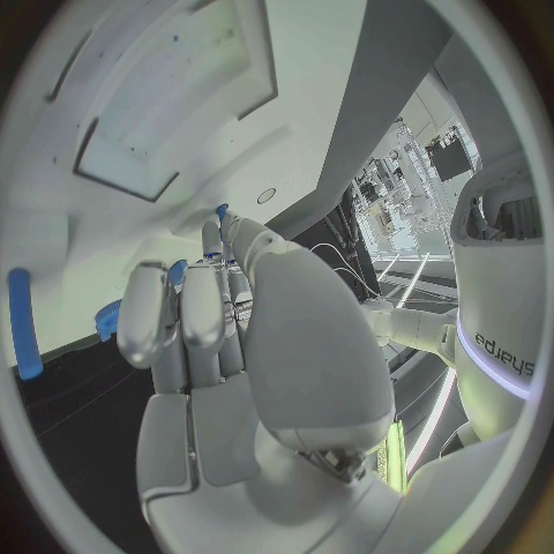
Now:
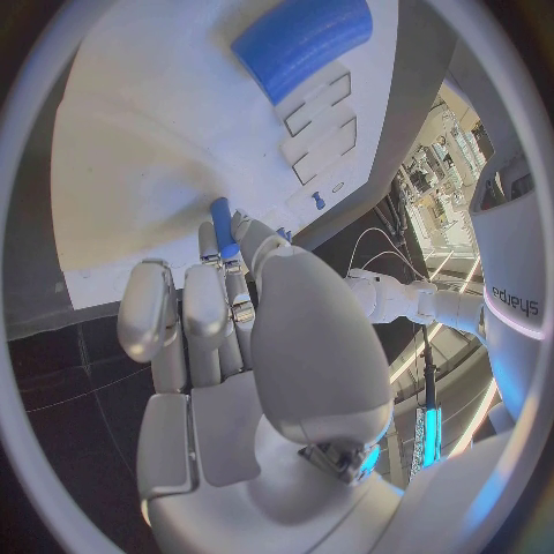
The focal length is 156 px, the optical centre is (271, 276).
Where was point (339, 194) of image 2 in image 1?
[274, 204]
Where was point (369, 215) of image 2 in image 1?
[319, 227]
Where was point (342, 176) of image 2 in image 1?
[273, 177]
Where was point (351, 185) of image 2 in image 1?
[292, 193]
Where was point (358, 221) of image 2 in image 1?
[305, 232]
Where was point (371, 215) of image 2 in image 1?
[320, 227]
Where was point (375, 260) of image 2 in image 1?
hidden
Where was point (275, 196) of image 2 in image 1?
[140, 222]
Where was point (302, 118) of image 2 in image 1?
moved
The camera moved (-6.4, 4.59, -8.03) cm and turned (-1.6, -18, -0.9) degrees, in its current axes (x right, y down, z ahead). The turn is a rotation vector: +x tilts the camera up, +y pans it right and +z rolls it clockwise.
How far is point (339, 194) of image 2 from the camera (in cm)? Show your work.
Same point in image 1: (274, 204)
Lens distortion: too large to triangulate
Depth ~ 27.4 cm
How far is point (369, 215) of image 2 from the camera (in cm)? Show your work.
Same point in image 1: (319, 227)
Lens distortion: too large to triangulate
Depth ~ 65.5 cm
